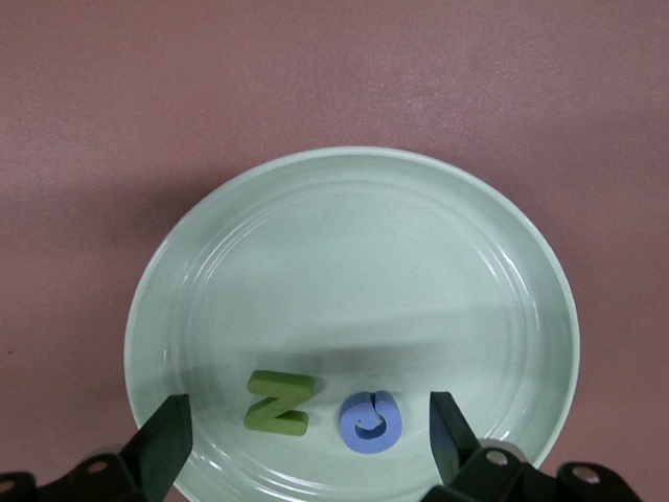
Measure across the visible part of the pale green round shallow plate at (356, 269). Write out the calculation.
Actual span ≈ 18.7 cm
Edge pixels: (128, 324), (576, 324)
Span in the image = 576 - 128 = 448 px
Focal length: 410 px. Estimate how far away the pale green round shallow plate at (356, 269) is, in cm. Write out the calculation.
Depth = focal length · actual span / span in the image = 410 · 18.7 / 448 = 17.1 cm
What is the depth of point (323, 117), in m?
0.17
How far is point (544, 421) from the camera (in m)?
0.18
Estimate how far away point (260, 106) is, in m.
0.17
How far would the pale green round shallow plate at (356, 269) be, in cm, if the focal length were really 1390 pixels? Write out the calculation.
Depth = focal length · actual span / span in the image = 1390 · 18.7 / 448 = 58.0 cm
